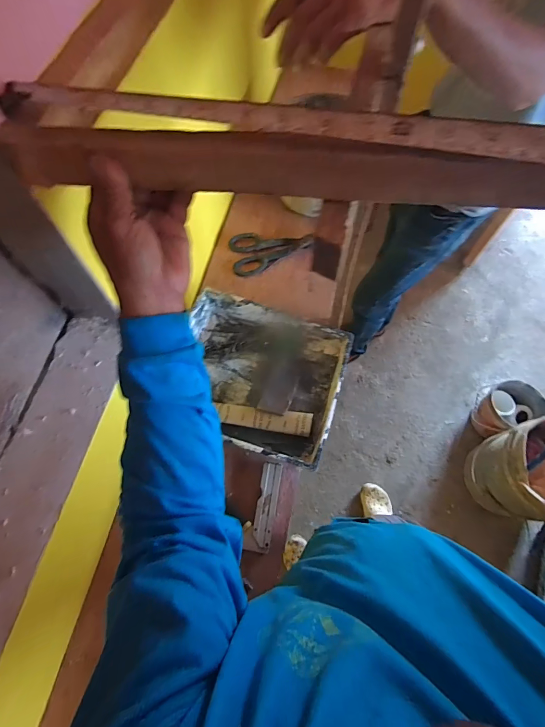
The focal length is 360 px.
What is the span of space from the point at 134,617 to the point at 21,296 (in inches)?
17.47

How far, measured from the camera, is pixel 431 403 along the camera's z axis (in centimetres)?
150.0

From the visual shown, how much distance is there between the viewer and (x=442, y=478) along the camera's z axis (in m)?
1.31

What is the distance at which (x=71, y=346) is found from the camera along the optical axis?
1.861 ft

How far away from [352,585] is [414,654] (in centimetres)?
9.4

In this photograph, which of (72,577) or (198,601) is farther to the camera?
(72,577)

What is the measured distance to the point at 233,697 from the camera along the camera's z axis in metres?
0.19

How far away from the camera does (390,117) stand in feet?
0.75

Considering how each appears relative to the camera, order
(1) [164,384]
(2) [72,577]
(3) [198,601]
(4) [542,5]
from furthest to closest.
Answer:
(4) [542,5] → (2) [72,577] → (1) [164,384] → (3) [198,601]

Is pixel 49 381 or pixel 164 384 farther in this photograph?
pixel 49 381

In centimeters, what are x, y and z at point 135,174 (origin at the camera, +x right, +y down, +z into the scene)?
(-10.7, -14.8, 28.1)

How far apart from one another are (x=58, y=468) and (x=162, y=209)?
0.39 meters

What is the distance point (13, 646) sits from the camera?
16.41 inches

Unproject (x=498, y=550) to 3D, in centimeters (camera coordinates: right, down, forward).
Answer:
(80.4, 66.7, 127.6)

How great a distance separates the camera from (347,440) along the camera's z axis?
4.624 ft

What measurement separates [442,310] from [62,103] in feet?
5.58

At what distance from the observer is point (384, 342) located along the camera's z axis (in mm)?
1609

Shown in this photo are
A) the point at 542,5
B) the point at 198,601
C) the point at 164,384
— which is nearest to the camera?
the point at 198,601

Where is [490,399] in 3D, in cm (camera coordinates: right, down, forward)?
(78.8, 12.9, 129.5)

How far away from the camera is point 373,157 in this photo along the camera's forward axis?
0.774 ft

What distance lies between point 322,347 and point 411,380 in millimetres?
921

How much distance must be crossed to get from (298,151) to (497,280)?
6.386ft

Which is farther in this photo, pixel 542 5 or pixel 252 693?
pixel 542 5
